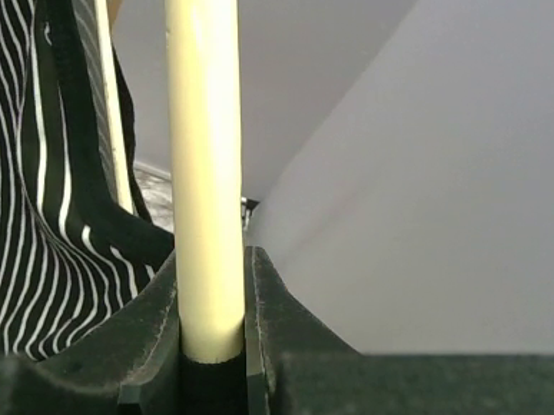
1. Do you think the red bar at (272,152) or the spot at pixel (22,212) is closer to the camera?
I don't see the red bar anywhere in the frame.
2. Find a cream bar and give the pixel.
(199,52)
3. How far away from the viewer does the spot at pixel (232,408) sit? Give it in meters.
0.098 m.
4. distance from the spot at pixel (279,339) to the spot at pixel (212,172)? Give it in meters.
0.029 m.
